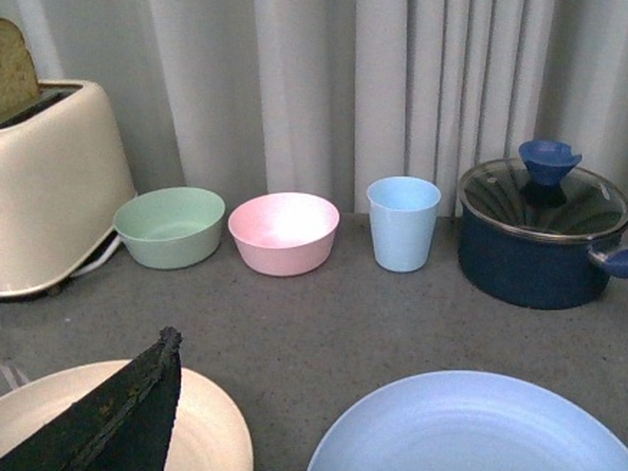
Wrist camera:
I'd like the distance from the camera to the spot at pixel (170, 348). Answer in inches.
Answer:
3.9
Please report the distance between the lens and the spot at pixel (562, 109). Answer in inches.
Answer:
25.3
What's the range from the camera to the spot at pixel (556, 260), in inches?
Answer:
20.2
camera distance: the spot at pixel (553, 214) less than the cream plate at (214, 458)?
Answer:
No
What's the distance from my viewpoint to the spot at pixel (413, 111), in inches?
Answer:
25.2
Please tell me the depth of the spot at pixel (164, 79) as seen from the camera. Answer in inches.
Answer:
26.3
